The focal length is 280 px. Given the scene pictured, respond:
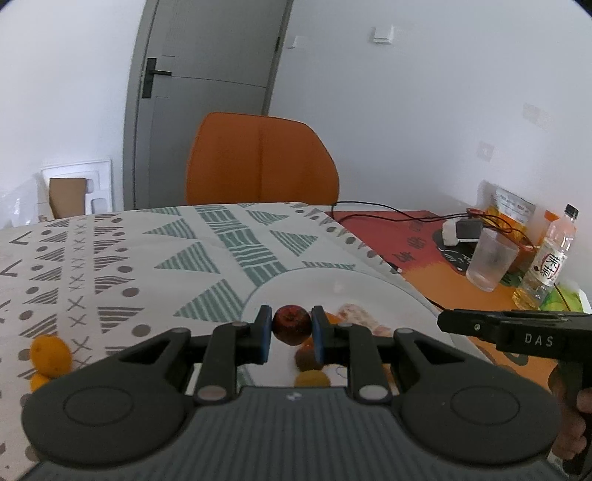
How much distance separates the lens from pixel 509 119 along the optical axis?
553mm

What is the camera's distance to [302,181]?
0.834m

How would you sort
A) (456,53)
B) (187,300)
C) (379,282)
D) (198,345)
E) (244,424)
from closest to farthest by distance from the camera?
(244,424) → (198,345) → (187,300) → (379,282) → (456,53)

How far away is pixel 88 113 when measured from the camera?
105.1 centimetres

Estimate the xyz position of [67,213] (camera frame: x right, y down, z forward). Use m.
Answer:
(-1.294, -0.194, 1.175)

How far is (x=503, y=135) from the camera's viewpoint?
582 mm

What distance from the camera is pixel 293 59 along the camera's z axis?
1.360m

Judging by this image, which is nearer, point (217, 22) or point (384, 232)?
point (384, 232)

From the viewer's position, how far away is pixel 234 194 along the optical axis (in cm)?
72.2

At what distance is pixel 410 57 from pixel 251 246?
95.0 cm

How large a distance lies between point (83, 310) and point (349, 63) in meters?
1.296

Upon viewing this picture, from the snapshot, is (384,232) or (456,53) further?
(456,53)

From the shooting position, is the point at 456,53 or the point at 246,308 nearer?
the point at 246,308

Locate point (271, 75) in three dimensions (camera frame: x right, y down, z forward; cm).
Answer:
(-14.3, -110.0, 151.5)

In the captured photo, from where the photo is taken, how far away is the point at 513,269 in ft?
1.754

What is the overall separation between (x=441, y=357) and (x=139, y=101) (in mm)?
1656

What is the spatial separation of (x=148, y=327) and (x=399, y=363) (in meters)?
0.225

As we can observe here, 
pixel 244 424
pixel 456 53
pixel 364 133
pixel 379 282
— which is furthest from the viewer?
pixel 364 133

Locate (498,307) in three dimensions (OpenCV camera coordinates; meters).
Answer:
(0.373, 0.109, 0.392)

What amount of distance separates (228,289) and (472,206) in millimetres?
774

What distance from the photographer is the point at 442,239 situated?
0.616m

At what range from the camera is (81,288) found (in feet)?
0.750

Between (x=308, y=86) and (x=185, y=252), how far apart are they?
130.5 cm
